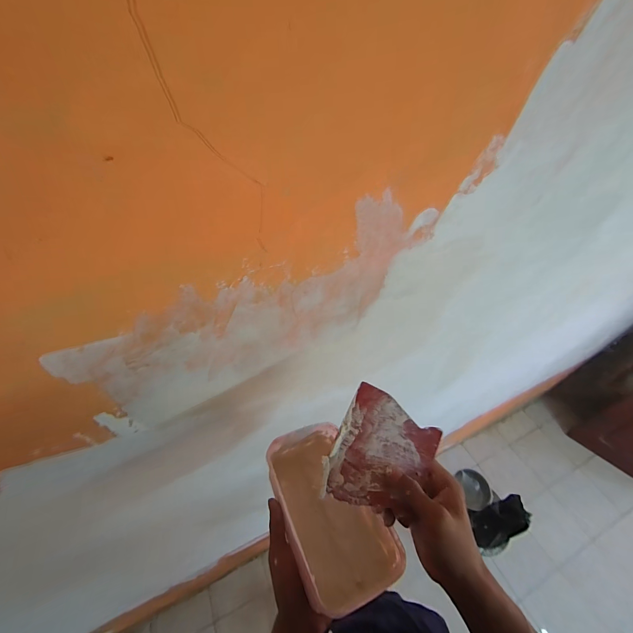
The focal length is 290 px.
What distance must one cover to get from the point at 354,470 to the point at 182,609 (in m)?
1.970

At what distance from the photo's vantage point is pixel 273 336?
0.350 m

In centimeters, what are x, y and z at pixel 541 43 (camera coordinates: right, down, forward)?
(18.2, -22.1, 23.7)

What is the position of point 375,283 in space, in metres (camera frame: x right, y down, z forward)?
(0.074, -0.041, 0.366)

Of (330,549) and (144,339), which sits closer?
(144,339)

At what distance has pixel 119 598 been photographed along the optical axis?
4.310ft

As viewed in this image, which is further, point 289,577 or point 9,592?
point 9,592

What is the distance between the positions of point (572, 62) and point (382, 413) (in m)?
0.380

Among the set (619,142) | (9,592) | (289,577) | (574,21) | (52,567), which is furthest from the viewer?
(52,567)

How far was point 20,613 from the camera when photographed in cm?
105.0

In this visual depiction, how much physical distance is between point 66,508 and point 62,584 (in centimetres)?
30.6

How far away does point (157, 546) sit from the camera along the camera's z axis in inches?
57.47

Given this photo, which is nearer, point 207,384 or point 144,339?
point 144,339

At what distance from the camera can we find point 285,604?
33.2cm

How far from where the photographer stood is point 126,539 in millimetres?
1373

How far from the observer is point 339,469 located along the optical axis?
1.052 ft

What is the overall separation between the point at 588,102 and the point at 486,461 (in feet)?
7.487

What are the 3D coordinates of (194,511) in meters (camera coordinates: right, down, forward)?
(-0.669, 1.072, 1.611)

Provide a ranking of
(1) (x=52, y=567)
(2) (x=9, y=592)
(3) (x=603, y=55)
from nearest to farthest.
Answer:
(3) (x=603, y=55) → (2) (x=9, y=592) → (1) (x=52, y=567)

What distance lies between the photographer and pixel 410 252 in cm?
35.4

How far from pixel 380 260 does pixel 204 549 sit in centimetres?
192.5

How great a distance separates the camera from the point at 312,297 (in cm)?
33.5

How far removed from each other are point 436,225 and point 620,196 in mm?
408
